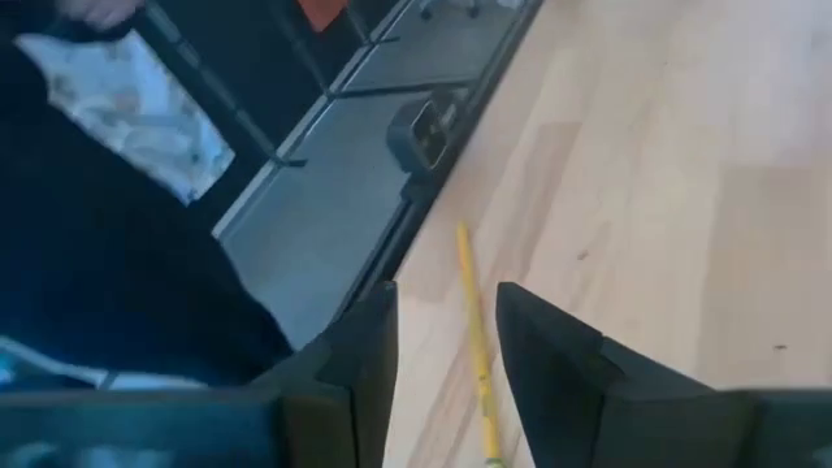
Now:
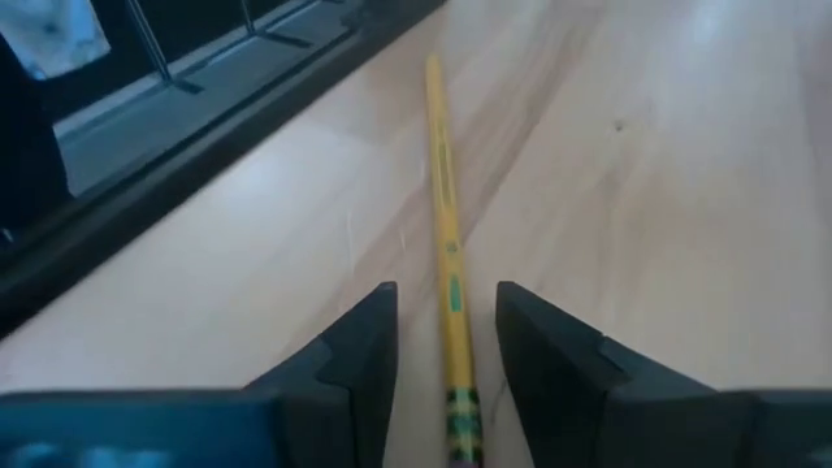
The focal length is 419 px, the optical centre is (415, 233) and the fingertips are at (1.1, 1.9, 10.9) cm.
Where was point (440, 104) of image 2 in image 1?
[469, 263]
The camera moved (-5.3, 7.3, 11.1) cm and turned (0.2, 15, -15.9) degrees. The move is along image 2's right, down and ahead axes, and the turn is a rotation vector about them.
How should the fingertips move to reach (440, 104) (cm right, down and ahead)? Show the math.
Same point in image 1: (469, 263)
Lens distortion: small
With the camera's turn undone = (469, 263) rotated by (-0.2, -15, 15.9) degrees = (350, 263)
Parallax in y = 263 - 104 = 159 px
Pixels from centre = 263 - 233 = 30 px
Depth = (focal length * move down - pixels from centre * move ahead) / parallax = (419 * 7.3 - 30 * 11.1) / 159 = (3058.7 - 333) / 159 = 2725.7 / 159 = 17.1 cm
Right of the camera = (x - centre x) * depth / focal length = (440 - 415) * 17.1 / 419 = 1.0 cm
Down from the camera = (y - centre y) * depth / focal length = (104 - 233) * 17.1 / 419 = -5.3 cm
Offset = (right, down, depth) - fingertips = (1.0, -5.3, 17.1) - (1.1, 1.9, 10.9) = (-0.1, -7.2, 6.2) cm
Would closing now pinch that exact spot? no
